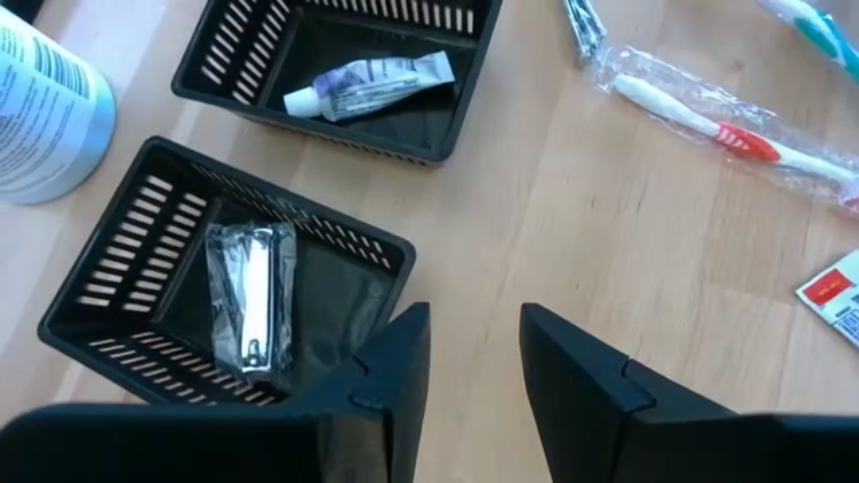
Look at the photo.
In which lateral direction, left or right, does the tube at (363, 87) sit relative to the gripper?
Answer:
Left.
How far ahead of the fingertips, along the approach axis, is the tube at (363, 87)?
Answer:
17.0 cm.
